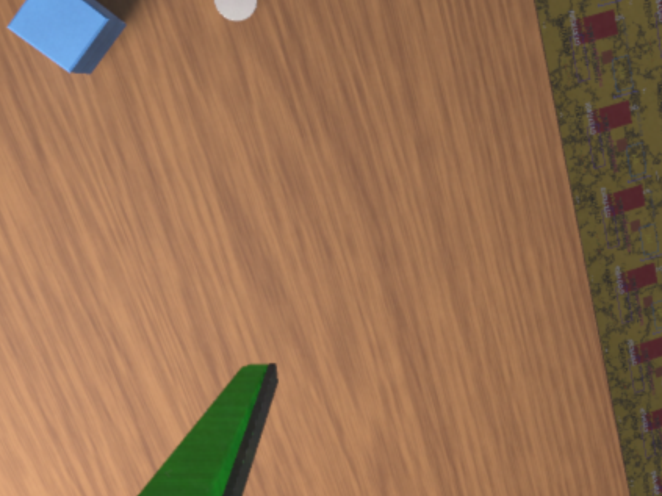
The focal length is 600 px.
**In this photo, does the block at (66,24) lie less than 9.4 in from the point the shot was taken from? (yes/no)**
No

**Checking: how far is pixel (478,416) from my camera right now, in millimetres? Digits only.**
428

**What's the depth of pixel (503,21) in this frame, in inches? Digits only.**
14.1

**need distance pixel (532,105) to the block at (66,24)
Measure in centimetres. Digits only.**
27.0

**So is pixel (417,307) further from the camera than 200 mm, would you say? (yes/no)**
Yes

